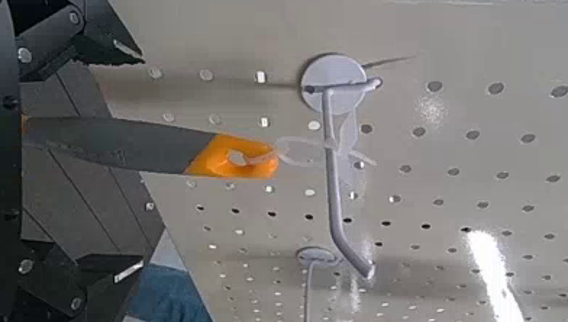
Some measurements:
Q1. distance from camera to the white hook located at (x=339, y=97), in cm? A rough figure will do.
A1. 16 cm.

Q2. distance from camera to point (x=207, y=106), in cm? A rough figure will do.
A2. 18 cm.

Q3. distance from camera to point (x=432, y=261), in cm? A rough figure will do.
A3. 26 cm.

Q4. distance from camera to point (x=496, y=254), in cm? A rough figure will do.
A4. 25 cm.

Q5. distance from camera to point (x=213, y=189), in cm? A rough figure will do.
A5. 23 cm.

Q6. distance from camera to point (x=435, y=160), in cm? A rough figure will do.
A6. 19 cm.

